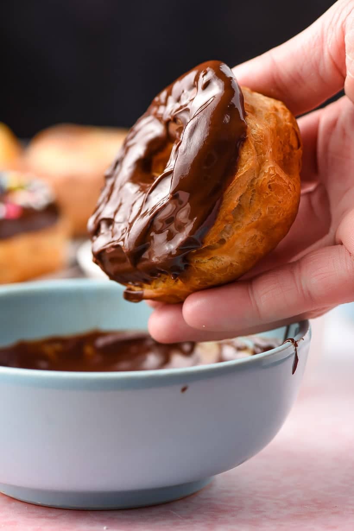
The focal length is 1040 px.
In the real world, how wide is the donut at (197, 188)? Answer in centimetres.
8.0

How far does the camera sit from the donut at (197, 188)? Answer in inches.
12.9

